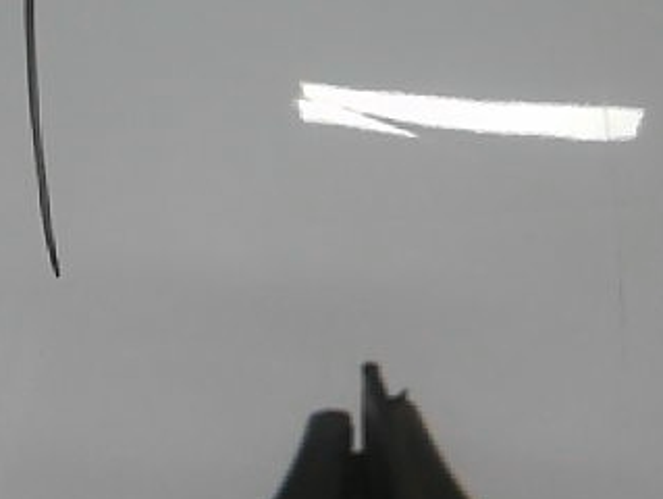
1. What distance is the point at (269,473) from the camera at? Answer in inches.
About 13.5 inches.
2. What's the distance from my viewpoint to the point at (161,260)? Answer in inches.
About 13.6 inches.
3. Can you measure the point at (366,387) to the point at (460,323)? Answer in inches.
About 1.7 inches.
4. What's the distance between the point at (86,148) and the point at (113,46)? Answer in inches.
About 1.4 inches.
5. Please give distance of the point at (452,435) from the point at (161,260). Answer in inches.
About 4.4 inches.
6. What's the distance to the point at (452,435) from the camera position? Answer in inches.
About 13.2 inches.
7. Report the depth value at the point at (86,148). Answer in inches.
About 13.6 inches.
